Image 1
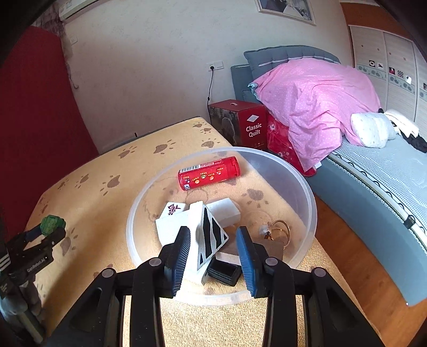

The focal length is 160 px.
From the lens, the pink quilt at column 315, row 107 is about 75.8 cm away.
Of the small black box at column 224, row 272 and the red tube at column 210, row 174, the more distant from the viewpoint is the red tube.
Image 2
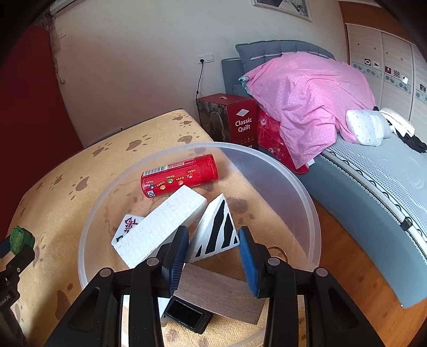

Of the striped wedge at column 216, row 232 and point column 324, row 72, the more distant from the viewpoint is point column 324, row 72.
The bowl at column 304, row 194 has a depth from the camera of 12.8 cm.
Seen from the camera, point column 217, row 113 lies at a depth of 117.3 cm.
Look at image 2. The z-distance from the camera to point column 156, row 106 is 132.0 cm.
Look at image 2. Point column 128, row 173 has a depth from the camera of 18.8 cm.
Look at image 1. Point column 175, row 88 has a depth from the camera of 131.0 cm.
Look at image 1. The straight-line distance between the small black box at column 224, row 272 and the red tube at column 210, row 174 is 14.1 cm.
